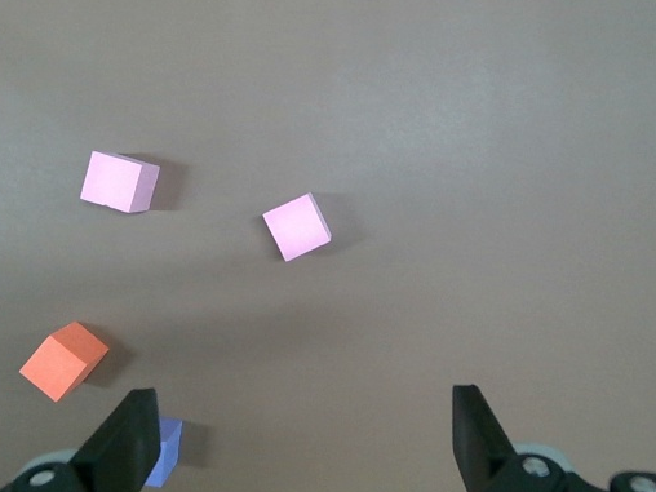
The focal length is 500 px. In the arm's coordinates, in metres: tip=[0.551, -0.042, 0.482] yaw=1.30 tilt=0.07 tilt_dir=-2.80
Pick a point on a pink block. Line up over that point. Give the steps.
Pink block: pixel (298, 227)
Spot straight below the gripper: (344, 236)
Offset right in the picture ≈ -0.052 m
Offset up in the picture ≈ 0.017 m
Picture right, in the arm's axes = (cos(yaw), sin(yaw)) = (cos(1.30), sin(1.30)) = (0.267, 0.964)
Picture up, in the arm's axes = (-sin(yaw), cos(yaw)) = (-0.964, 0.267)
Move = offset right * picture right + offset up * picture up = -0.052 * (0.267, 0.964) + 0.017 * (-0.964, 0.267) = (-0.030, -0.046) m
Goal = tip + move = (0.551, -0.042) + (-0.030, -0.046) = (0.521, -0.088) m
Distance to move = sqrt((-0.030)^2 + (-0.046)^2) = 0.055 m
Lined up before the move (within 0.02 m)? 0.055 >= 0.02, so no
